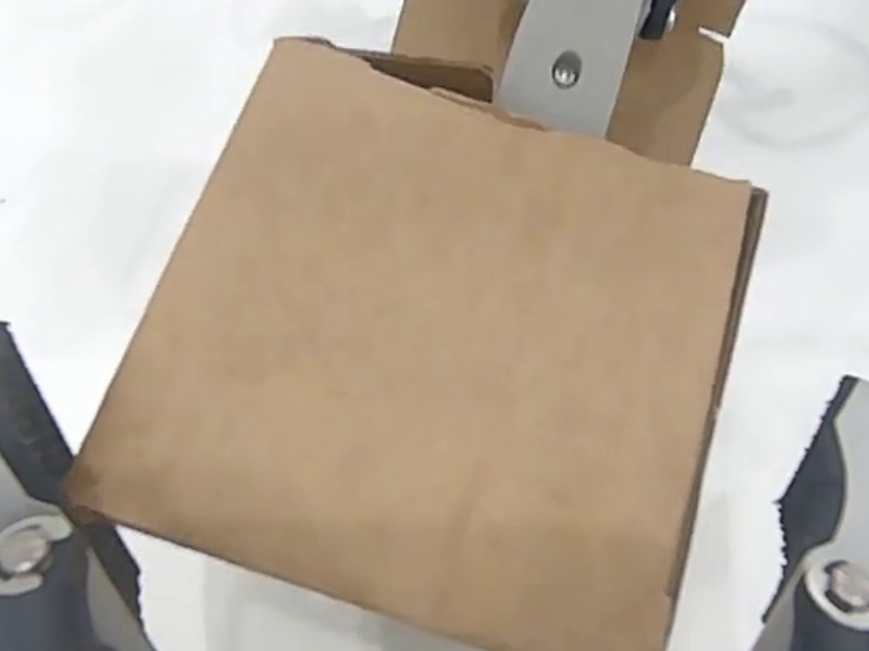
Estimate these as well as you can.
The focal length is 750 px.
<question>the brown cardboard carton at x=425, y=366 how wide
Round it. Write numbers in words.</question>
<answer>Nine centimetres.</answer>
